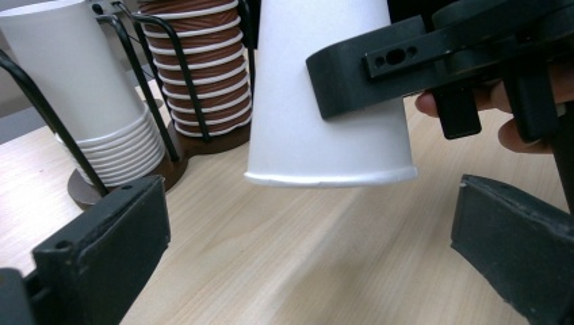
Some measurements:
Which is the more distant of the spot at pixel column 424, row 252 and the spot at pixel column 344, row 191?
spot at pixel column 344, row 191

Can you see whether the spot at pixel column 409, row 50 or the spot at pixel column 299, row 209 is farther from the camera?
spot at pixel column 299, row 209

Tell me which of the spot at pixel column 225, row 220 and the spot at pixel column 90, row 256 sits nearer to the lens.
spot at pixel column 90, row 256

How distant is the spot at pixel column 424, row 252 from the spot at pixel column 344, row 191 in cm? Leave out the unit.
8.1

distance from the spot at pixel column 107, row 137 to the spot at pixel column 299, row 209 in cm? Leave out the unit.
17.9

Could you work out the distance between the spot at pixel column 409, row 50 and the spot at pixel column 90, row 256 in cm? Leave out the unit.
9.8

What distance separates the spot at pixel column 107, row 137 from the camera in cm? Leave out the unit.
25.6

